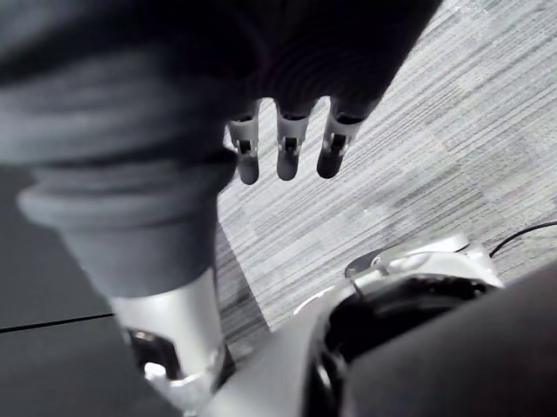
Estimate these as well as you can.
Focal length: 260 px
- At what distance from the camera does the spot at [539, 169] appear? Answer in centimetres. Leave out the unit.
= 46.6
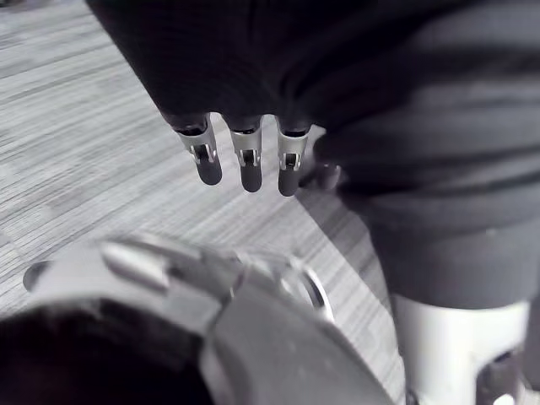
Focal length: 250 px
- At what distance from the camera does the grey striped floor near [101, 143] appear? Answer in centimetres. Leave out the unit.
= 54.6
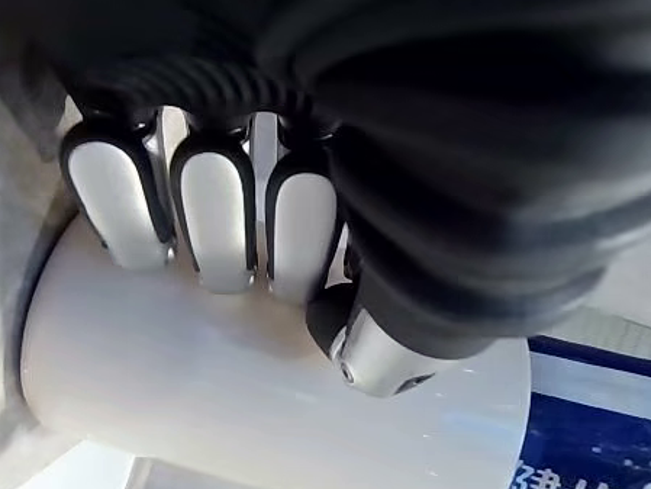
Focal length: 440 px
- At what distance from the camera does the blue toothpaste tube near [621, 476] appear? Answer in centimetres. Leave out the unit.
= 14.8
